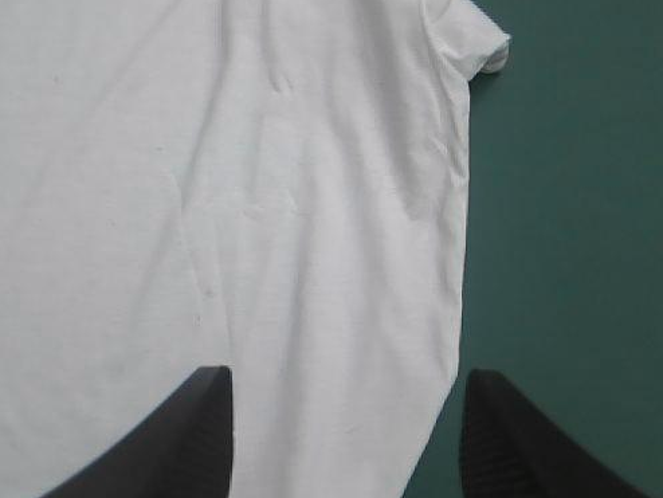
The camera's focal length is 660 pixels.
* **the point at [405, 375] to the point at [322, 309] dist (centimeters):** 6
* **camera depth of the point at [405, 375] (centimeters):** 36
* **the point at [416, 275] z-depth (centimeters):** 38
